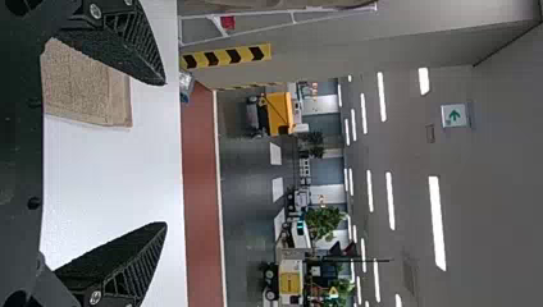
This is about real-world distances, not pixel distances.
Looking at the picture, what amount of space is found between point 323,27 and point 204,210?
6.518 feet

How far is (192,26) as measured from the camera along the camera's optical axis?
89.50 inches

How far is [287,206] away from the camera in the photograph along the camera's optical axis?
30.231 ft

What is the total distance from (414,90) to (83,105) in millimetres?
4845

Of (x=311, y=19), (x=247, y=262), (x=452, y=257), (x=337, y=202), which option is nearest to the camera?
(x=311, y=19)

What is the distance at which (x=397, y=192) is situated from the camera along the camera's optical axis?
5.784 meters

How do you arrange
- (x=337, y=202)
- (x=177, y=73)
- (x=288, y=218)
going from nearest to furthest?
(x=177, y=73) → (x=288, y=218) → (x=337, y=202)

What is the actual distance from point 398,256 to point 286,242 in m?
2.814

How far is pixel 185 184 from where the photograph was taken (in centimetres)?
240.5

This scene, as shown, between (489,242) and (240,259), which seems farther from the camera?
(240,259)

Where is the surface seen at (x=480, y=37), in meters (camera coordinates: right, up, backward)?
(1.577, 0.882, -2.117)

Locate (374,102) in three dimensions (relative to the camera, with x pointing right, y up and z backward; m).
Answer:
(2.630, 1.314, -7.380)

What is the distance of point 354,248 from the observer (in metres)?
6.493

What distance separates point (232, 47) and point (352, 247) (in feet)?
18.720

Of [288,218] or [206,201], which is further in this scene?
[288,218]

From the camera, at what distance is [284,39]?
2.170 meters

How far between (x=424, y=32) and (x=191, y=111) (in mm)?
2041

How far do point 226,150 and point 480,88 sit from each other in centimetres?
282.4

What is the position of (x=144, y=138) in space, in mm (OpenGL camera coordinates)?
(-232, 24, -488)

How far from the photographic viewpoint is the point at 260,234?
516.6 cm

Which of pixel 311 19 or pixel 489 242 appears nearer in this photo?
pixel 311 19

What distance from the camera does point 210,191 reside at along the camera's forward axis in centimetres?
298.4

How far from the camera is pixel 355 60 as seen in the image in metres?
2.442
